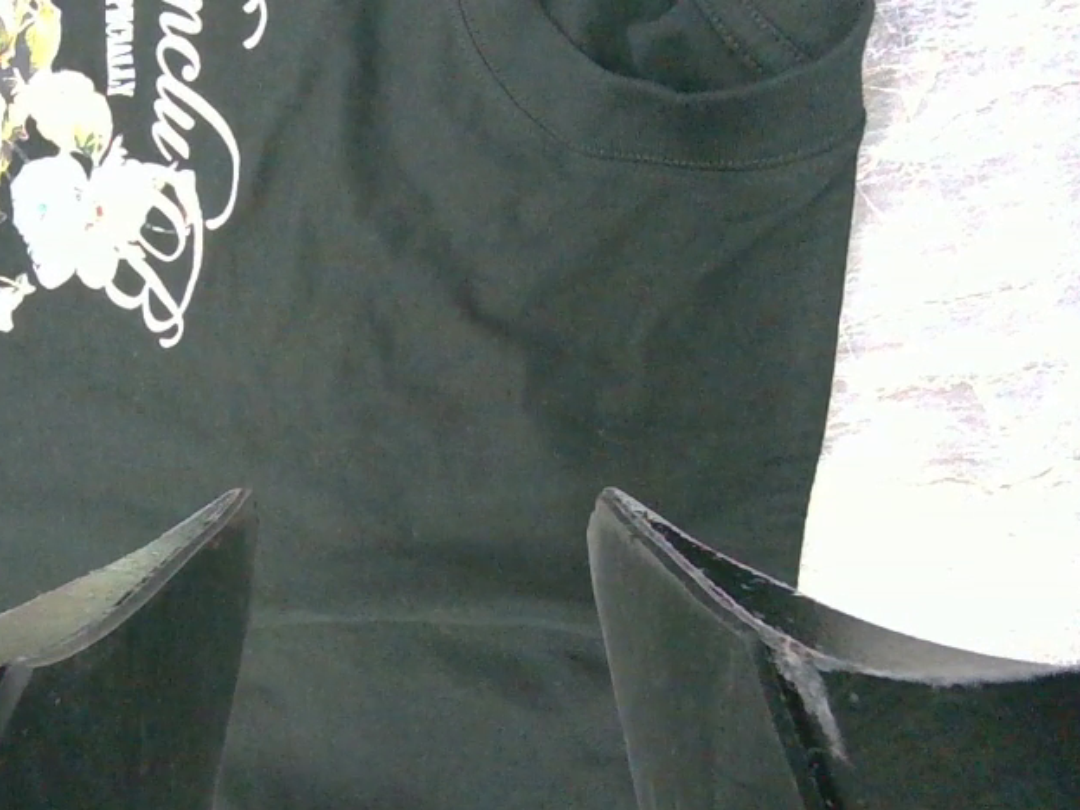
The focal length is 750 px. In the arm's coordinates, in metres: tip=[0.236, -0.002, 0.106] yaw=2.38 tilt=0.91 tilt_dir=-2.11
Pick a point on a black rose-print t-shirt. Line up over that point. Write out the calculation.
Black rose-print t-shirt: pixel (428, 345)
Where the gripper would land: (507, 468)
Offset right in the image ≈ -0.027 m
Offset up in the image ≈ 0.040 m
Image right, in the arm's axes = (cos(yaw), sin(yaw)) = (cos(2.38), sin(2.38)) = (-0.724, 0.690)
Image up, in the arm's axes = (-sin(yaw), cos(yaw)) = (-0.690, -0.724)
Move = offset right × image right + offset up × image up = -0.027 × (-0.724, 0.690) + 0.040 × (-0.690, -0.724) = (-0.008, -0.048) m
Target = tip + move = (0.236, -0.002) + (-0.008, -0.048) = (0.228, -0.050) m
Distance to move = √((-0.008)² + (-0.048)²) = 0.049 m
Lined up already (within 0.02 m)? 0.049 ≥ 0.02, so no
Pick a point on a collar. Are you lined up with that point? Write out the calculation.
Collar: pixel (670, 104)
Where the gripper would land: (507, 468)
Offset right in the image ≈ 0.050 m
Offset up in the image ≈ 0.107 m
Image right, in the arm's axes = (cos(yaw), sin(yaw)) = (cos(2.38), sin(2.38)) = (-0.724, 0.690)
Image up, in the arm's axes = (-sin(yaw), cos(yaw)) = (-0.690, -0.724)
Move = offset right × image right + offset up × image up = 0.050 × (-0.724, 0.690) + 0.107 × (-0.690, -0.724) = (-0.110, -0.043) m
Target = tip + move = (0.236, -0.002) + (-0.110, -0.043) = (0.126, -0.045) m
Distance to move = √((-0.110)² + (-0.043)²) = 0.118 m
Lined up (within 0.02 m)? 0.118 ≥ 0.02, so no
